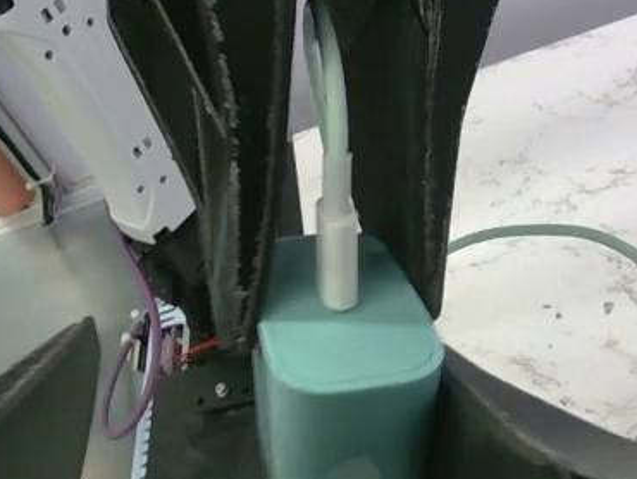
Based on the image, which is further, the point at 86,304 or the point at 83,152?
the point at 86,304

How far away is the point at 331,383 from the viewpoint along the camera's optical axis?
99mm

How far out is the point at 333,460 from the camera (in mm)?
108

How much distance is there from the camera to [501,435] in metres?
0.087

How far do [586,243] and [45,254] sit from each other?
590 millimetres

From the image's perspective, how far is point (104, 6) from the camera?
0.403 meters

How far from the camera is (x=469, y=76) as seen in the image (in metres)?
0.109

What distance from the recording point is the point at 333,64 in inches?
4.63

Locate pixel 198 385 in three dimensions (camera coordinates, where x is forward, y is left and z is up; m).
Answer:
(0.554, 0.100, -0.121)

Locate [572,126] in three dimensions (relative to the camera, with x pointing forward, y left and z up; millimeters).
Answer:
(645, -232, 104)

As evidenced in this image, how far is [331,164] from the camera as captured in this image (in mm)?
110

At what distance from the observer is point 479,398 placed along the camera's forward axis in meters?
0.099

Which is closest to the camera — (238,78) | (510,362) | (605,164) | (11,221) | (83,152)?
(238,78)

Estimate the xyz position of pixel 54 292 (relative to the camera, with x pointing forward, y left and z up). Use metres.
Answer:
(0.729, 0.296, -0.059)

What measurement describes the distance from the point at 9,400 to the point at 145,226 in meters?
0.384

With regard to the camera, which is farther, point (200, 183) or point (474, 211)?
point (474, 211)

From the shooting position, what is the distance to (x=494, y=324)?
521 mm

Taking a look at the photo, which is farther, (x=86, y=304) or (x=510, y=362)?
(x=86, y=304)

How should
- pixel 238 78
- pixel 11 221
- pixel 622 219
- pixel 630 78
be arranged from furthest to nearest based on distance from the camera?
pixel 11 221, pixel 630 78, pixel 622 219, pixel 238 78

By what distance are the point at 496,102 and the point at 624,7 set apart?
0.708 ft

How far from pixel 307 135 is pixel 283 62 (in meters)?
0.685

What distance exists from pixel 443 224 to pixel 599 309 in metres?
0.428

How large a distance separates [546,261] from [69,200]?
0.586m
